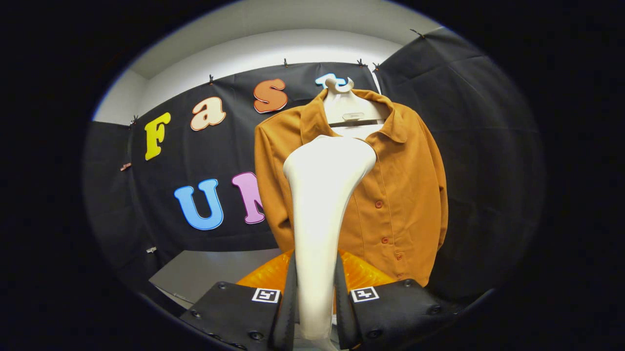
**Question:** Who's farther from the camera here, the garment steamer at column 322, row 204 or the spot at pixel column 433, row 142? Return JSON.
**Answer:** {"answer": "spot at pixel column 433, row 142"}

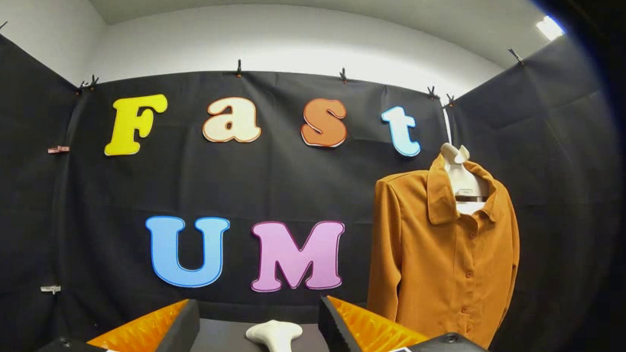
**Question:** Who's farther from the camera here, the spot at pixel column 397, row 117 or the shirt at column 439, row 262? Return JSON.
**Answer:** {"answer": "spot at pixel column 397, row 117"}

